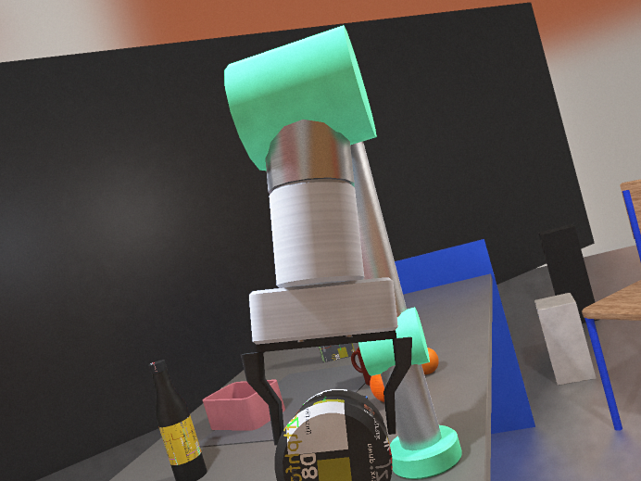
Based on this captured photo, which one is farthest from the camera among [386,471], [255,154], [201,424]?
[201,424]

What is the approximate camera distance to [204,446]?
4.181 feet

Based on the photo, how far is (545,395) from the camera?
8.520 ft

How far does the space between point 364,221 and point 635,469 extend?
1525 mm

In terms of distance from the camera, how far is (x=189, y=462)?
43.25 inches

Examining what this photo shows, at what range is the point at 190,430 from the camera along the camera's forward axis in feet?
3.643

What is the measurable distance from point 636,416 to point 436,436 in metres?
1.679

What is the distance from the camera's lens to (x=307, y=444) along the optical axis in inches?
14.26

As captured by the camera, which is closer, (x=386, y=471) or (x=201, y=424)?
(x=386, y=471)

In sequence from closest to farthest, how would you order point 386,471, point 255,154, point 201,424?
point 386,471 → point 255,154 → point 201,424

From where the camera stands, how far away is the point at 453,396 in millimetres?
1140

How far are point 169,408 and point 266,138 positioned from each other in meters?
0.812

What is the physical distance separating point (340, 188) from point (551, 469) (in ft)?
6.357

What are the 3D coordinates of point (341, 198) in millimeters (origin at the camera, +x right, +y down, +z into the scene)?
(15, -29, 412)

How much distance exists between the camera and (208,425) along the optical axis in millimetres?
1415

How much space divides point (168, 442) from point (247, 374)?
0.777 m

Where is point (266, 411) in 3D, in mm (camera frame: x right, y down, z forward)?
(-121, 380, 1307)

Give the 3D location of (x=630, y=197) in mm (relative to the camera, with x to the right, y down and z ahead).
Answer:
(1204, -166, 2236)

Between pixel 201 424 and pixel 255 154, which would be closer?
pixel 255 154

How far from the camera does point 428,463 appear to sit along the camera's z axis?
2.784 ft

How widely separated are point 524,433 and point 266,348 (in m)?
2.176

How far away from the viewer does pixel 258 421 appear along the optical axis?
1286 millimetres
